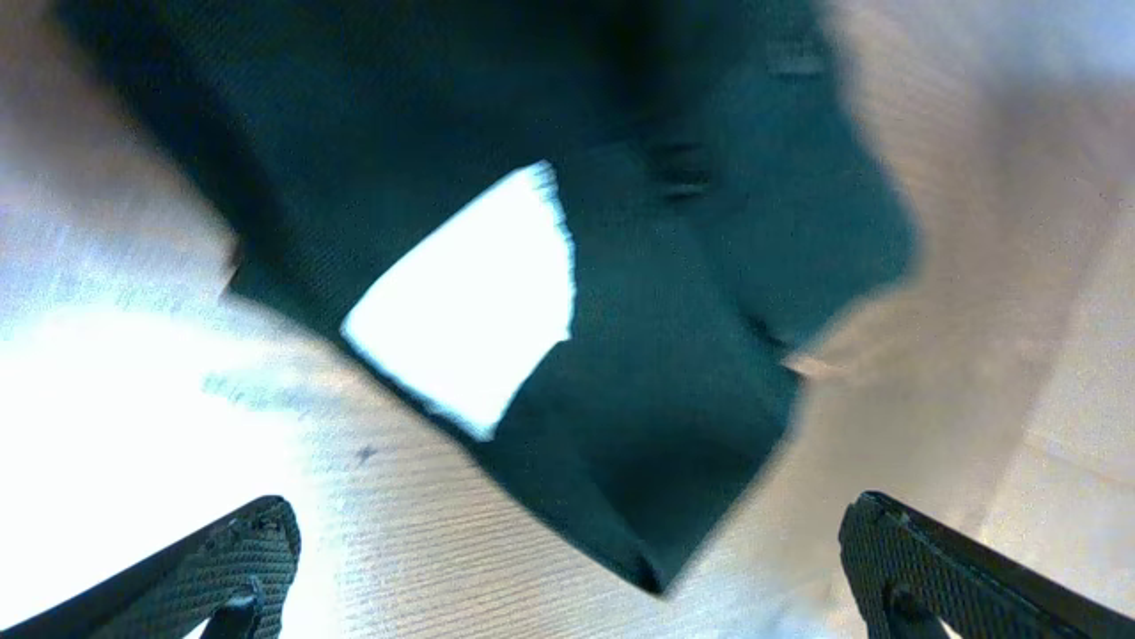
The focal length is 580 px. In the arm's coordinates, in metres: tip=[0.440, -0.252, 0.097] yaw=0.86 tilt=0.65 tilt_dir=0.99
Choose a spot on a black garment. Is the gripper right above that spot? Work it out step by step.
Black garment: at (344, 112)
Spot straight below the gripper: (359, 328)
Gap right in the picture ≈ 0.002 m
Gap up in the picture ≈ 0.061 m
Picture right, in the arm's axes = (cos(yaw), sin(yaw)) = (cos(0.86), sin(0.86)) = (0.652, 0.758)
Picture up, in the arm's axes = (-sin(yaw), cos(yaw)) = (-0.758, 0.652)
Move = gap right × picture right + gap up × picture up = 0.002 × (0.652, 0.758) + 0.061 × (-0.758, 0.652) = (-0.045, 0.041) m
Target = tip + move = (0.440, -0.252) + (-0.045, 0.041) = (0.395, -0.211) m
Distance to move = √((-0.045)² + 0.041²) = 0.061 m
Lined up (within 0.02 m)? 0.061 ≥ 0.02, so no
